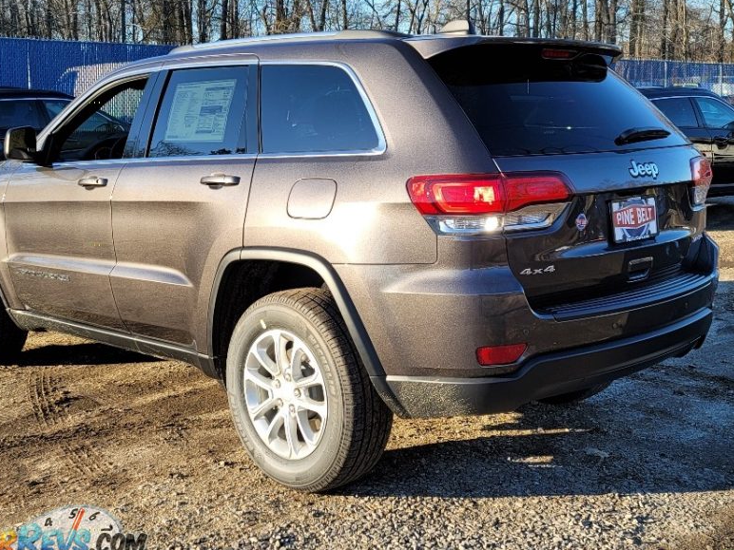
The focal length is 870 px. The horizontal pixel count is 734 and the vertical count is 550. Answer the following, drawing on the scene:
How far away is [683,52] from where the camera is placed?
50.1 metres

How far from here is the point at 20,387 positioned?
4964mm

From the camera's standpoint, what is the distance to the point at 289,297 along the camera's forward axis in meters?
3.42

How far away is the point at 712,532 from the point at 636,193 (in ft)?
4.27

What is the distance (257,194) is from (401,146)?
69 cm

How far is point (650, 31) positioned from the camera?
4836 cm

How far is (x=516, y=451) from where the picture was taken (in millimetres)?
3927

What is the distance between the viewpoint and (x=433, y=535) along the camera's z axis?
3161 mm

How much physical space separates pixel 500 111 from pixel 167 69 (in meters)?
1.83

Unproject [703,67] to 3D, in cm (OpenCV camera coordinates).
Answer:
(1328, -819, 3417)

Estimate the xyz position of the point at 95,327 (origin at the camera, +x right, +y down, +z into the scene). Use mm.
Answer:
(-1425, 274, 4533)

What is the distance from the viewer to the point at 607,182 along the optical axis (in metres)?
3.31

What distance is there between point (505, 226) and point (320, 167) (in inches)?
31.3

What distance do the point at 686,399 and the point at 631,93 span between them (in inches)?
66.1

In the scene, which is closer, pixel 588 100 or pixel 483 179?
pixel 483 179

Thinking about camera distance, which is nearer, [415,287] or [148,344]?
[415,287]

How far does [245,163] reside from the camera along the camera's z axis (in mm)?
3682

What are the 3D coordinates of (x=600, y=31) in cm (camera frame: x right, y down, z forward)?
(1243, -1297, 4595)

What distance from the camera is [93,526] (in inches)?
128

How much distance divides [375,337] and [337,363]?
0.19 m
